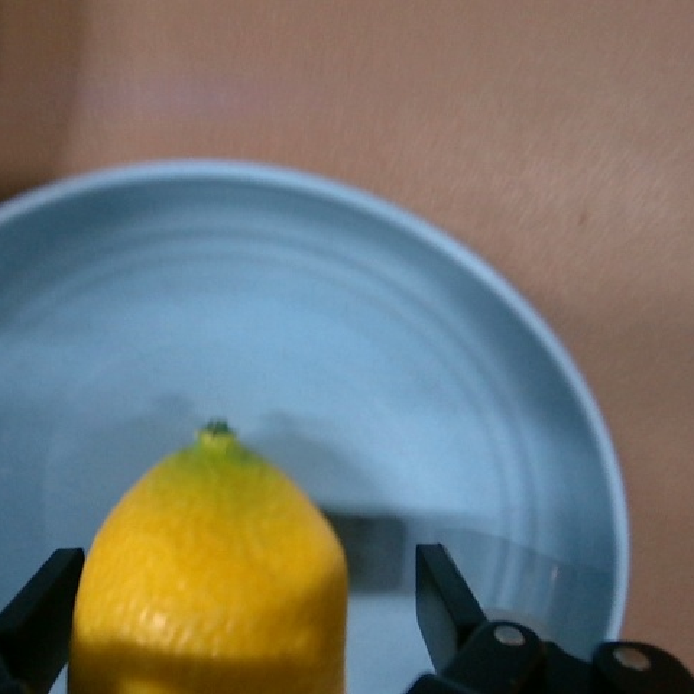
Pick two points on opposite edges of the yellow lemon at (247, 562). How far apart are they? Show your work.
Real span: about 5.5 cm
Edges: (86, 562), (344, 562)
Apparent span = 344 - 86 = 258 px
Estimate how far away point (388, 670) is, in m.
0.16
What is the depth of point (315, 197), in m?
0.13
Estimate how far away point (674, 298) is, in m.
0.14
